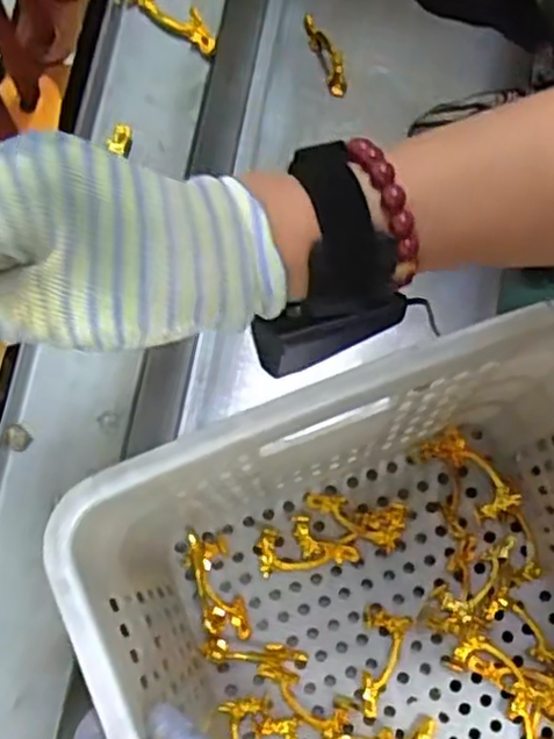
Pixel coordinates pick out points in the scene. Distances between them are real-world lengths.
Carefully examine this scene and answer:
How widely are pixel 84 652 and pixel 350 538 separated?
1.020 ft

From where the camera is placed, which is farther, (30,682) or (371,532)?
(371,532)

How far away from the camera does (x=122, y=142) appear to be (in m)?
0.596

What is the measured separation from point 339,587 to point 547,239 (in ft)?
1.362

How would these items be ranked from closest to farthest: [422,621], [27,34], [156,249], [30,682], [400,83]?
[156,249]
[30,682]
[27,34]
[422,621]
[400,83]

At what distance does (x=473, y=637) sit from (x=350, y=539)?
0.135 m

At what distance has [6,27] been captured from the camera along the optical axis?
0.525m

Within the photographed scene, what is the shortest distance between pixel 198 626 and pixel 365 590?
0.489 feet

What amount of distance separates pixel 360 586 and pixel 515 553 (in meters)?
0.139

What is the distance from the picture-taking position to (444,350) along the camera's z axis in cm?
43.7

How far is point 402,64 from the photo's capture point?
2.636 feet

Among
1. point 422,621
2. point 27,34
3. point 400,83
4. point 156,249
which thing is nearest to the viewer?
point 156,249

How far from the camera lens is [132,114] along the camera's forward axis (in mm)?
599

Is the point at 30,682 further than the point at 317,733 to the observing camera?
No

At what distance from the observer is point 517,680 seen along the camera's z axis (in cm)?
62.0

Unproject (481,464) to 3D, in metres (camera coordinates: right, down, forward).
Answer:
(0.181, 0.084, 0.663)

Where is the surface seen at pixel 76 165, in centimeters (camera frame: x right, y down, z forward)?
(-6.9, -6.9, 27.0)

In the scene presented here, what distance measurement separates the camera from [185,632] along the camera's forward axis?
618mm

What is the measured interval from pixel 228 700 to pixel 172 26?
21.59 inches

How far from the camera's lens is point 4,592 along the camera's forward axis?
514 millimetres

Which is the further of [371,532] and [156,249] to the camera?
[371,532]

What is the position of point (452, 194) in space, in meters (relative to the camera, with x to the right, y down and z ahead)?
(0.071, -0.070, 0.313)

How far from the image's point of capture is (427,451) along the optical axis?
2.219 feet
